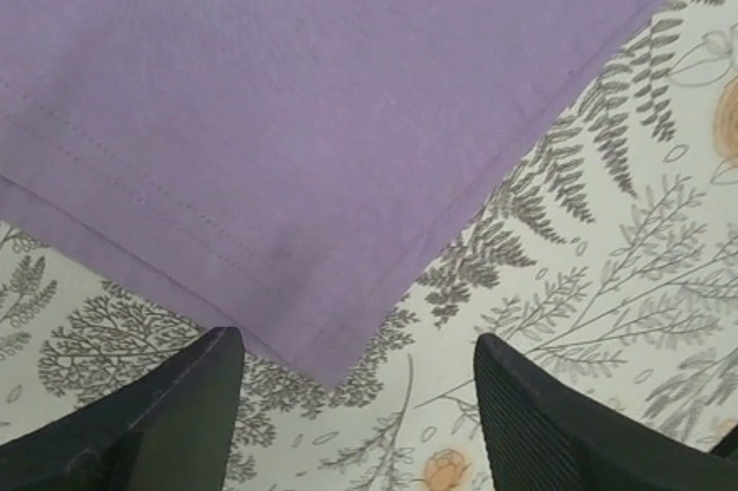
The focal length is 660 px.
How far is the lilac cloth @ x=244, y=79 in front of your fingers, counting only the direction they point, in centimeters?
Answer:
7.3
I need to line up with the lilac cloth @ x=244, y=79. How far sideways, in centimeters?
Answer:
3.1 left
